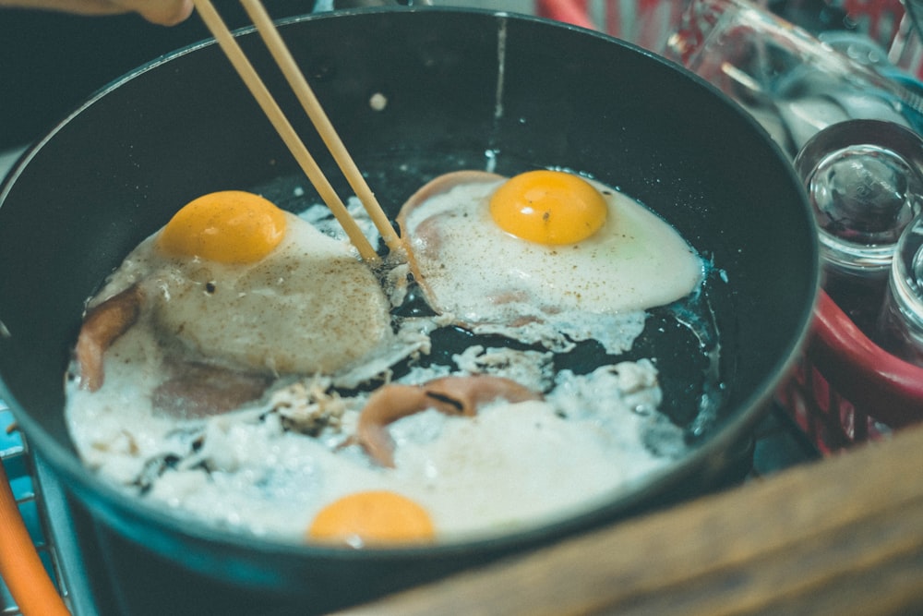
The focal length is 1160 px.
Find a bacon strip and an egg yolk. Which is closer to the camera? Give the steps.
Bacon strip: pixel (426, 399), depth: about 34.3 cm
Egg yolk: pixel (224, 228), depth: about 38.3 cm
Compare the depths: 34.3 < 38.3
Answer: bacon strip
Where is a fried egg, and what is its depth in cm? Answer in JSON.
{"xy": [543, 253], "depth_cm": 39.3}
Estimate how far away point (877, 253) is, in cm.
37.6
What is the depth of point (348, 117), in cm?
42.8
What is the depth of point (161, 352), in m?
0.361
